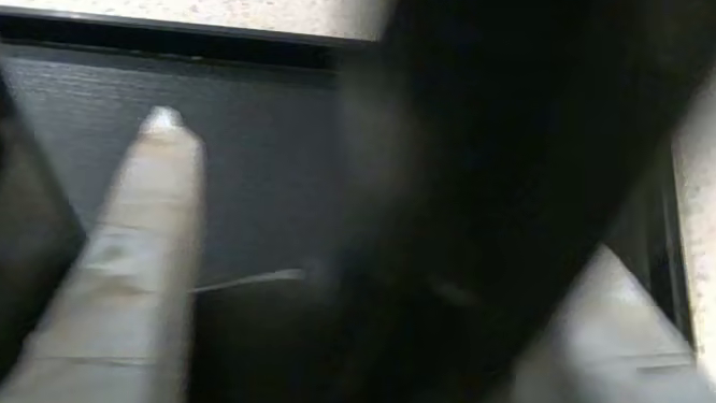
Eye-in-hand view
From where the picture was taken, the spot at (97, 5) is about 22.0cm away.
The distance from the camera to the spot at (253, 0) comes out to 22.8cm.
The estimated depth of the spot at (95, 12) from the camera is 21.8cm.
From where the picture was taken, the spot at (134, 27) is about 21.7cm away.
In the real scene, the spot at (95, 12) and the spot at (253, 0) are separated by 5.2cm, point to point.
